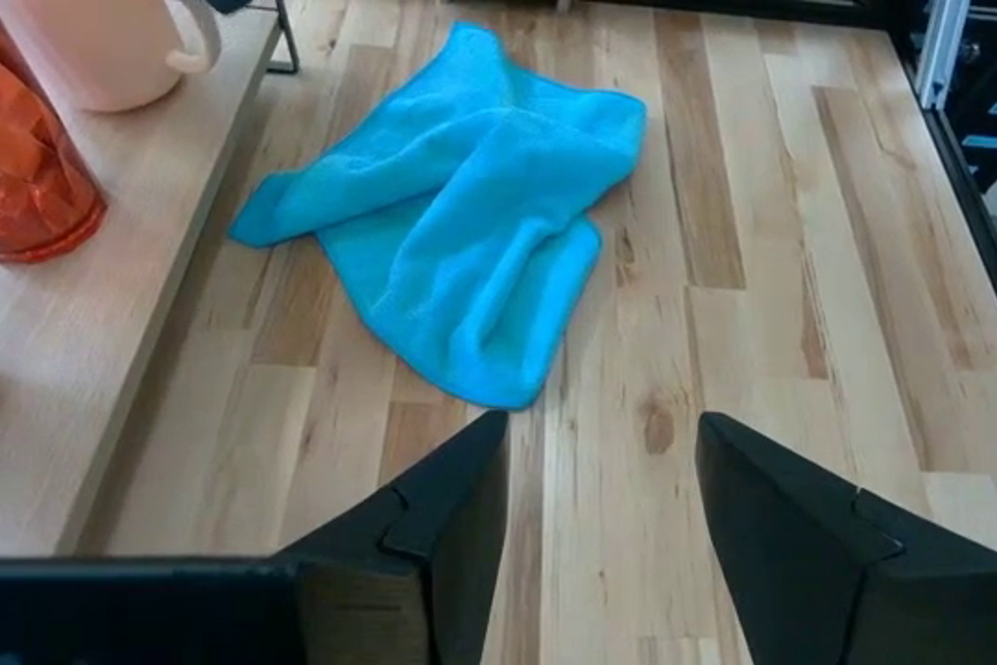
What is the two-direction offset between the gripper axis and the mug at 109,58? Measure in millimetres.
266 left and 90 up
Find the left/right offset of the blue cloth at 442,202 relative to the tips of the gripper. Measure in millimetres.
85 left
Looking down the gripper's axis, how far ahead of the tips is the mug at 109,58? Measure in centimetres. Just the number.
27.2
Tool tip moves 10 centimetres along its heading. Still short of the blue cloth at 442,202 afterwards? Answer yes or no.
Yes
